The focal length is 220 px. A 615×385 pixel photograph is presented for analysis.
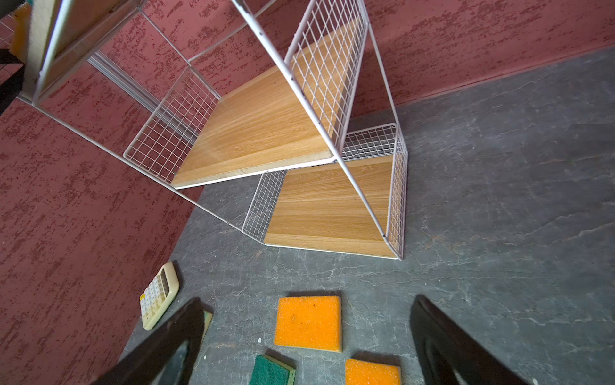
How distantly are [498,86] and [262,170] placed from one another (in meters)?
0.463

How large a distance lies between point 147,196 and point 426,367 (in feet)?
2.834

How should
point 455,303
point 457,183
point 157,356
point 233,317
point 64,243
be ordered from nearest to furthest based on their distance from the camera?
point 157,356
point 455,303
point 457,183
point 233,317
point 64,243

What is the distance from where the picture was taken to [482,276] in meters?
0.280

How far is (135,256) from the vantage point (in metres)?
0.688

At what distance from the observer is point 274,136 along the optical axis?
230 mm

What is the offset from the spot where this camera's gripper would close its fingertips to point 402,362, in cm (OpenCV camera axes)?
(12.8, 16.2, 18.5)

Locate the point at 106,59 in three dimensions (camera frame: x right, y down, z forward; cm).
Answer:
(-58.4, -35.2, 63.8)

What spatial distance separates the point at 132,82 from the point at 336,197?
0.739m

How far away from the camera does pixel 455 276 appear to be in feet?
0.965

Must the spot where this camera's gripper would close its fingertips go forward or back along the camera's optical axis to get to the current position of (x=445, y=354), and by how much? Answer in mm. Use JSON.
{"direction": "back", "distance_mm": 22}

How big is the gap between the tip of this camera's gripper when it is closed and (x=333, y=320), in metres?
0.277

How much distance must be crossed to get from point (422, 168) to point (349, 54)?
0.263 m

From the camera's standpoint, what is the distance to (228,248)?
1.882ft

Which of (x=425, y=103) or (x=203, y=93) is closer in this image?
(x=425, y=103)

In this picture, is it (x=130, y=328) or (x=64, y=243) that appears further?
(x=130, y=328)

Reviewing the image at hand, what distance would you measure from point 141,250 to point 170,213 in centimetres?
13.7

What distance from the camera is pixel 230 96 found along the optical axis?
0.397 metres

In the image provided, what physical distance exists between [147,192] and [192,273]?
1.064ft

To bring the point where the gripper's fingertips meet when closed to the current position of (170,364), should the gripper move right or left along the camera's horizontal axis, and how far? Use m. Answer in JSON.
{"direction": "left", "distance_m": 0.047}

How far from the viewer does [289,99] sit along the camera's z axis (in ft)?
0.825

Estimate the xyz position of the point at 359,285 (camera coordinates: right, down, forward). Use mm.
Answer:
(91, 151, 354)

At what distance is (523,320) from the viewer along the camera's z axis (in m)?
0.243

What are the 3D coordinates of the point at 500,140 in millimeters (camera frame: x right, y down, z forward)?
(319, -71, 349)

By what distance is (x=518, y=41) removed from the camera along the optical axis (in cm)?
37.2

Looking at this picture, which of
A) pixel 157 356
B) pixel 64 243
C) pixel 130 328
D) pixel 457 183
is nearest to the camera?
pixel 157 356

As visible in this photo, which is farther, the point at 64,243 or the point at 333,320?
the point at 64,243
